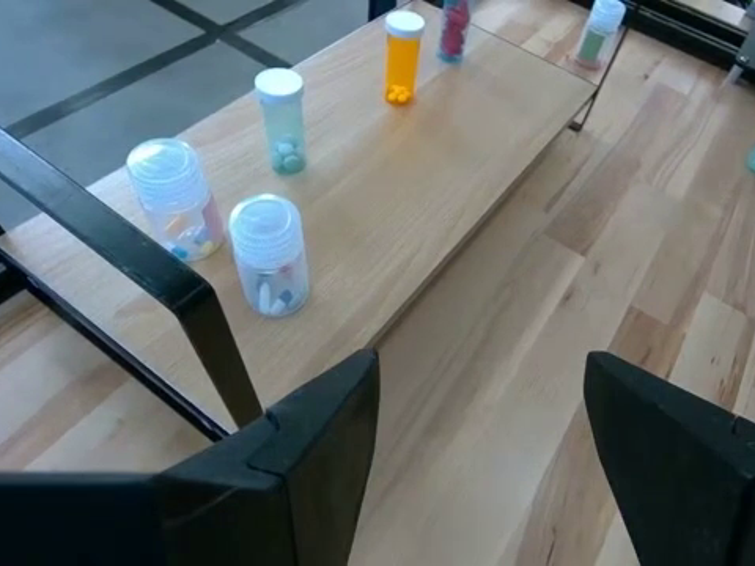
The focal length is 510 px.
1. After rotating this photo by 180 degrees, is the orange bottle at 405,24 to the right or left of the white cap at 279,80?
left
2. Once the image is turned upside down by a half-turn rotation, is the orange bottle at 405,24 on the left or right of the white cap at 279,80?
left
